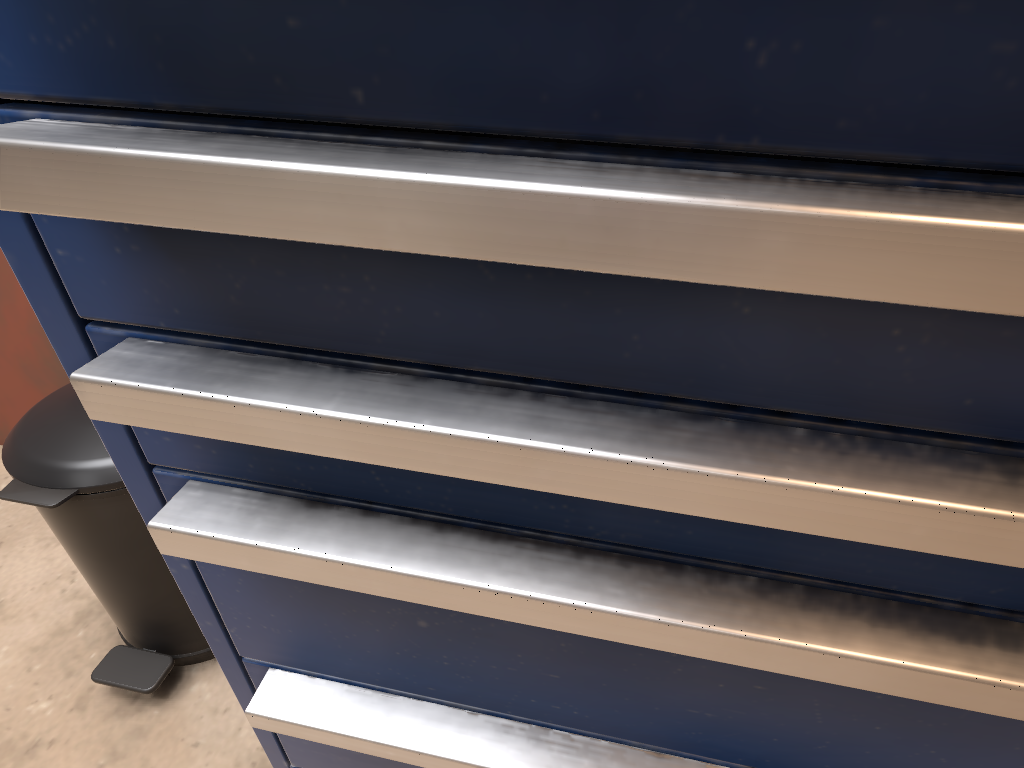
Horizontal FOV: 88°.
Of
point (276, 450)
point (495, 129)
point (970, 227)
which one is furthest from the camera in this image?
point (276, 450)

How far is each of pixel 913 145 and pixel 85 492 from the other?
2.365 ft

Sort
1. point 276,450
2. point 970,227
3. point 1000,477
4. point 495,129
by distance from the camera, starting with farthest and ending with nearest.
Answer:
1. point 276,450
2. point 1000,477
3. point 495,129
4. point 970,227

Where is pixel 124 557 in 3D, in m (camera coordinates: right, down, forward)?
(-0.456, 0.204, 0.626)

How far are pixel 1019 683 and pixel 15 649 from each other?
3.645 feet

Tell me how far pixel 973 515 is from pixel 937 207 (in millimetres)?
108

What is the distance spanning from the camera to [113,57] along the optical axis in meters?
0.181

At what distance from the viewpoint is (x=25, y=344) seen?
93.7 cm

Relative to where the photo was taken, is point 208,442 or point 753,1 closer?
point 753,1

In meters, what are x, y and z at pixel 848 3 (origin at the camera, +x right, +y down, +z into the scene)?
(0.088, -0.100, 0.139)

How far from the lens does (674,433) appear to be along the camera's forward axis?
0.207 metres

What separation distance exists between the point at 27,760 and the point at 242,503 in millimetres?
707

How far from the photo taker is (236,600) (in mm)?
372

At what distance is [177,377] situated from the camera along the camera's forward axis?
0.742 ft

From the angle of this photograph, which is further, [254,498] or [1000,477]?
[254,498]

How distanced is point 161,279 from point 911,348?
0.971 feet

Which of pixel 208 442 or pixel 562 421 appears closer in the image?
pixel 562 421

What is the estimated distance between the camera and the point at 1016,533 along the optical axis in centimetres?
18.1

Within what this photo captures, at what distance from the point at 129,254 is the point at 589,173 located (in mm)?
197

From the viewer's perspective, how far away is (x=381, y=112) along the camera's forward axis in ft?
0.576

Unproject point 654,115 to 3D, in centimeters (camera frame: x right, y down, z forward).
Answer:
(4.3, -8.1, 16.2)

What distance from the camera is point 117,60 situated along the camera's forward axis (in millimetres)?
182

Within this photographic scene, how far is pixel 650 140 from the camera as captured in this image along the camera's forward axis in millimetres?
166
